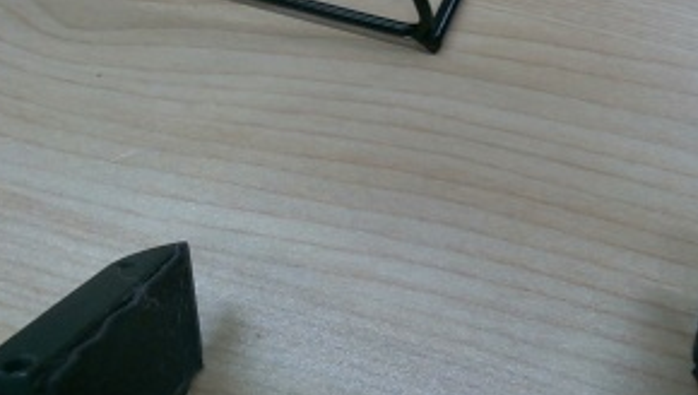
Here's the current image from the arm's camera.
How far from the camera would you say the point at <492, 203> is?
A) 10.8 centimeters B) 22.3 centimeters
A
How far are the point at <687, 162> and the point at <383, 179> from each other?
A) 3.4 centimeters B) 6.7 centimeters C) 1.8 centimeters
B
Relative to the camera, is the point at <395, 355> farther off than the point at <287, 95>?
A) Yes B) No
B
Which is the closer of the two, the point at <689, 321> or the point at <18, 263>?
A) the point at <689, 321> B) the point at <18, 263>
A
What is the direct line distance between the point at <395, 355> and the point at <689, 321>?
A) 9.9 centimeters B) 5.6 centimeters
B
Let me know the depth of the point at <383, 179>.
A) 4.1 centimeters B) 6.8 centimeters C) 11.4 centimeters D) 19.0 centimeters
C
